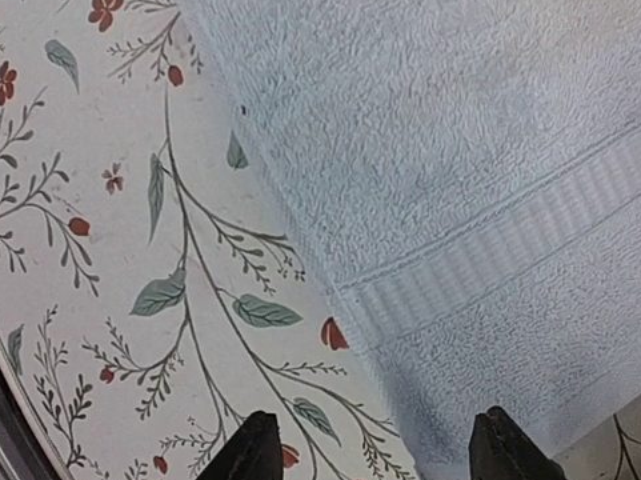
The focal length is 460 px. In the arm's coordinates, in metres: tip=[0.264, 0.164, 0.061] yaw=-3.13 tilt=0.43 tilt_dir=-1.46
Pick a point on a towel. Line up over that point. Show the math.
Towel: at (503, 144)
Where the gripper would land: (382, 351)
Error right in the image ≈ 0.042 m
Error up in the image ≈ 0.068 m
Image right, in the arm's axes = (cos(yaw), sin(yaw)) = (cos(-3.13), sin(-3.13)) = (-1.000, -0.012)
Image up, in the arm's axes = (-sin(yaw), cos(yaw)) = (0.012, -1.000)
Move = error right × image right + error up × image up = 0.042 × (-1.000, -0.012) + 0.068 × (0.012, -1.000) = (-0.041, -0.069) m
Target = tip + move = (0.264, 0.164) + (-0.041, -0.069) = (0.223, 0.095) m
Length of the move = √((-0.041)² + (-0.069)²) = 0.080 m
Lined up before moving (within 0.02 m)? 0.080 ≥ 0.02, so no
